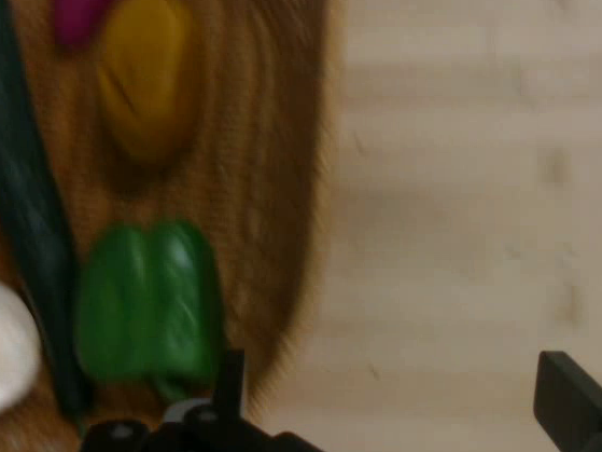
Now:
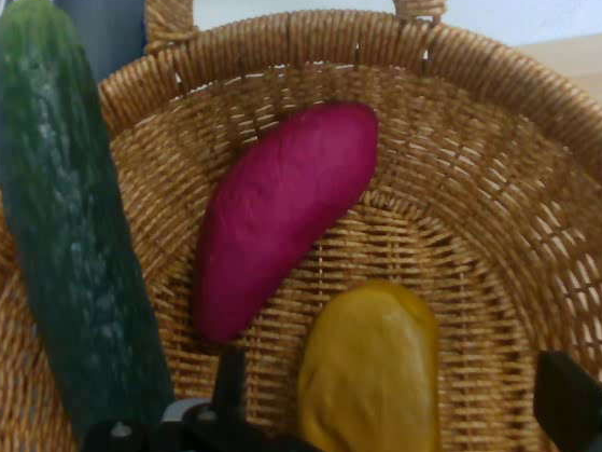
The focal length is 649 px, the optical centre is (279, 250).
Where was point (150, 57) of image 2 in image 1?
out of view
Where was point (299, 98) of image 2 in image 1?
out of view
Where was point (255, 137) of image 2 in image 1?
out of view
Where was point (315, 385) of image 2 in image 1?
[107, 56]
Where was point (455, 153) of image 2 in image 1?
out of view
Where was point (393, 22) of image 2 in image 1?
out of view
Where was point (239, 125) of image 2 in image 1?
out of view
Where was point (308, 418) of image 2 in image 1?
[102, 78]
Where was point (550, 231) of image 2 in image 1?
out of view
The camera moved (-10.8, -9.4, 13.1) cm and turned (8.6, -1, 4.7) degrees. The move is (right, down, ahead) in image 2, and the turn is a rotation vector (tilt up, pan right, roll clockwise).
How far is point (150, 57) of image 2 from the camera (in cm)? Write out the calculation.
Same point in image 1: out of view, so can't triangulate
Depth by eye ≈ 24.6 cm
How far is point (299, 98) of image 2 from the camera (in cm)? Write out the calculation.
Same point in image 1: out of view, so can't triangulate
Depth by eye ≈ 26.6 cm
